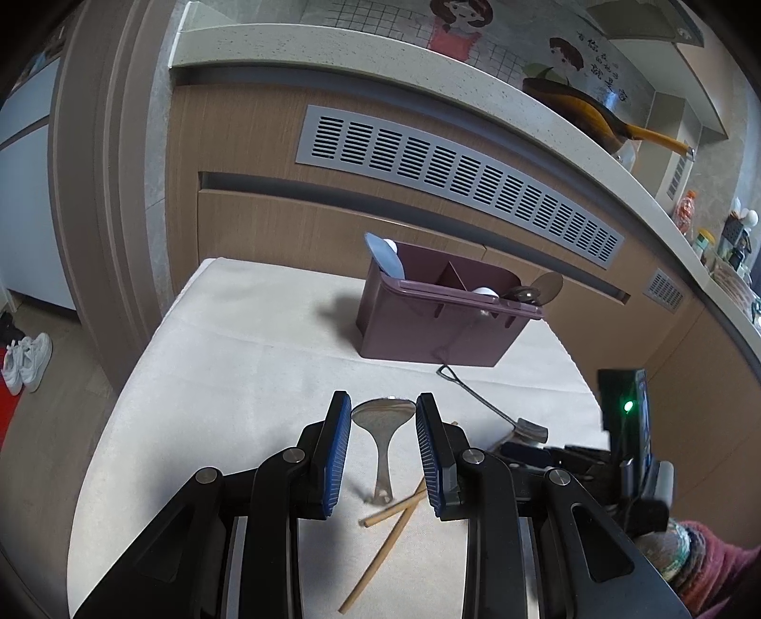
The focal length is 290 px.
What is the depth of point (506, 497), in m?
0.06
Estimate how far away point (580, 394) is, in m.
0.36
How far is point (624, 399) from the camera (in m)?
0.12
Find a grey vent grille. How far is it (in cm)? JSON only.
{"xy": [363, 144], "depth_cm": 31.7}
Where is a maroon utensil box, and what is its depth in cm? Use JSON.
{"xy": [426, 316], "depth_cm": 27.6}
